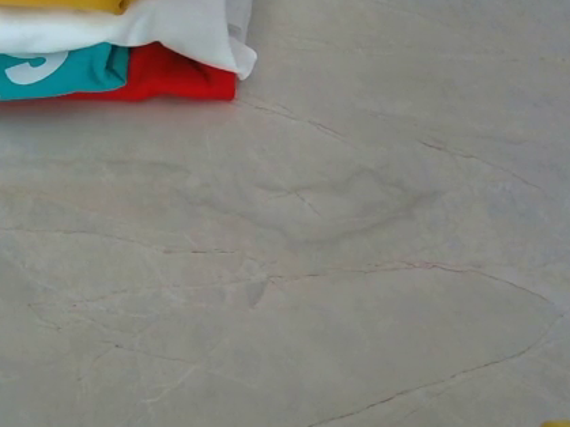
Operator: what's the real distance point (180, 18) to point (49, 33)
Robot: The actual distance between point (180, 18) and point (49, 33) is close to 1.9 inches.
Operator: I want to know how far point (539, 197) is from the camera.
Robot: Along the camera's viewing axis, point (539, 197) is 8.5 inches out.
Operator: From the camera's point of view, is point (536, 37) or point (15, 112) farther away?
Robot: Of point (15, 112) and point (536, 37), the camera is farther from point (536, 37).
Operator: Which is the far one, point (328, 94) or point (49, 33)?
Robot: Comparing point (328, 94) with point (49, 33), the object at greater depth is point (328, 94).
Operator: distance camera point (180, 18)
Robot: The distance between the lens and point (180, 18) is 8.0 inches.
